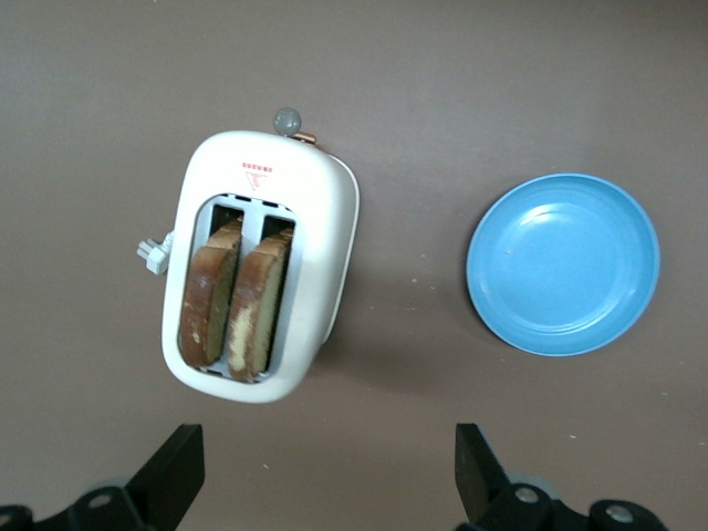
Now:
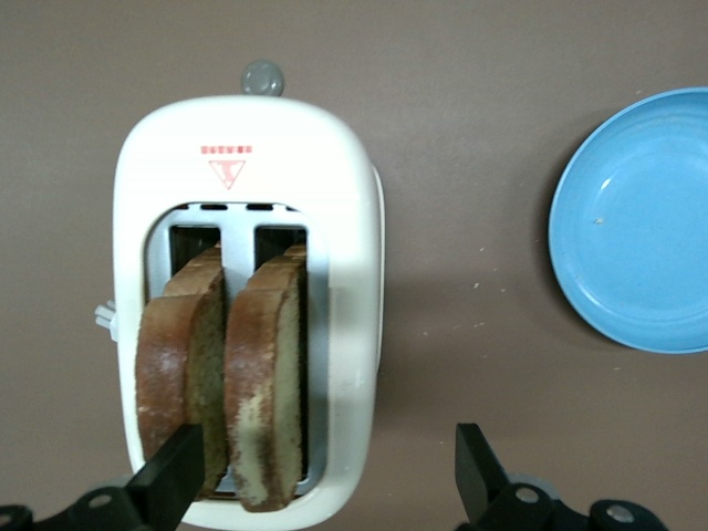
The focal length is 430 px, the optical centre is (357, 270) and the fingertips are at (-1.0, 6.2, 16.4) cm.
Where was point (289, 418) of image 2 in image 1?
[264, 331]
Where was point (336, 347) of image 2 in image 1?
[299, 297]
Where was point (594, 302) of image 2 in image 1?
[493, 309]
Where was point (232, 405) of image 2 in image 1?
[235, 310]
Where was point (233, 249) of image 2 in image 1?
[250, 225]
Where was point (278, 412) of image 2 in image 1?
[259, 323]
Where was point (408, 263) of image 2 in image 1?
[369, 255]
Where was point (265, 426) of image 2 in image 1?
[251, 326]
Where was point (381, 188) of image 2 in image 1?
[358, 199]
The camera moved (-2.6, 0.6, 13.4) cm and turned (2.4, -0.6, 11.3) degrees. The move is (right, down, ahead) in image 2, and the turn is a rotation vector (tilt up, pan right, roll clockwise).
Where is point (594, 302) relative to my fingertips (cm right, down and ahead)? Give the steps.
Match in image 1: (493, 309)
Lens distortion: small
Without the rotation = (493, 309) rotated by (-2.4, 0.6, -11.3) degrees = (505, 299)
Disparity in x = 505 - 594 = -89 px
Pixels from centre = 505 - 357 = 148 px
Depth = (focal length × move right - pixels from centre × move ahead) / disparity = (430 × (-2.6) - 148 × 13.4) / (-89) = (-1118 - 1983.2) / (-89) = -3101.2 / (-89) = 34.8 cm
Right of the camera ≈ 19.4 cm
Down from the camera ≈ 2.6 cm
Offset = (right, down, depth) - fingertips = (19.4, 2.6, 34.8) - (-1.0, 6.2, 16.4) = (20.4, -3.6, 18.4) cm
Between the fingers? no
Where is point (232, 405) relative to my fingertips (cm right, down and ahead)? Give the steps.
Match in image 1: (235, 310)
Lens distortion: small
Without the rotation = (235, 310) rotated by (-2.4, 0.6, -11.3) degrees = (251, 351)
Disparity in y = 351 - 405 = -54 px
Pixels from centre = 351 - 270 = 81 px
Depth = (focal length × move down - pixels from centre × move ahead) / disparity = (430 × 0.6 - 81 × 13.4) / (-54) = (258 - 1085.4) / (-54) = -827.4 / (-54) = 15.3 cm
Right of the camera = (x - centre x) × depth / focal length = (232 - 357) × 15.3 / 430 = -4.4 cm
Down from the camera = (y - centre y) × depth / focal length = (405 - 270) × 15.3 / 430 = 4.8 cm
Offset = (right, down, depth) - fingertips = (-4.4, 4.8, 15.3) - (-1.0, 6.2, 16.4) = (-3.4, -1.4, -1.1) cm
Between the fingers? maybe
